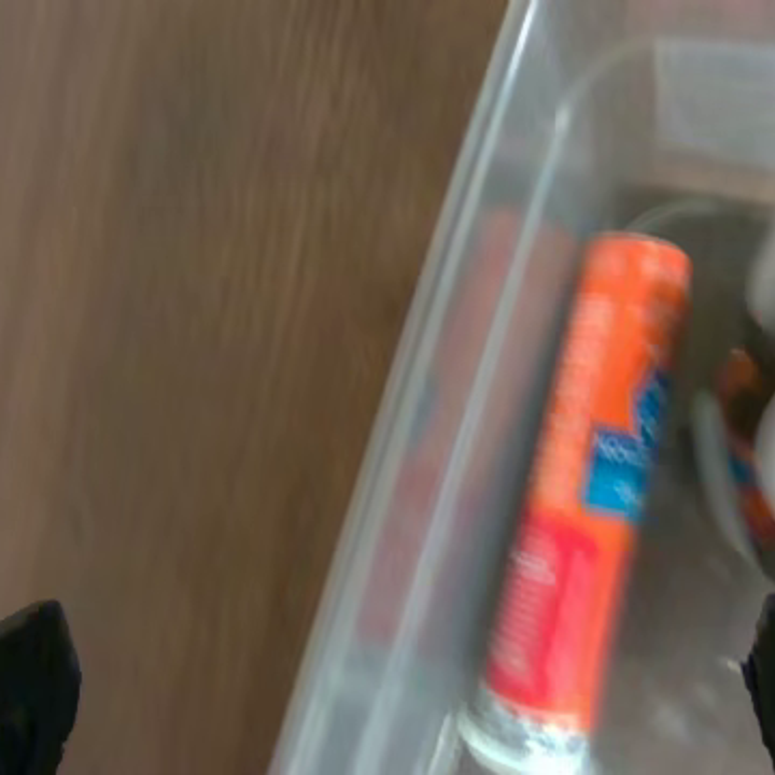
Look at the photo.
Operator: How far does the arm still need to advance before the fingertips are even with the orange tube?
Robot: Around 7.6 cm
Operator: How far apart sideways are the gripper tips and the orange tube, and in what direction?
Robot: Right: 4.1 cm
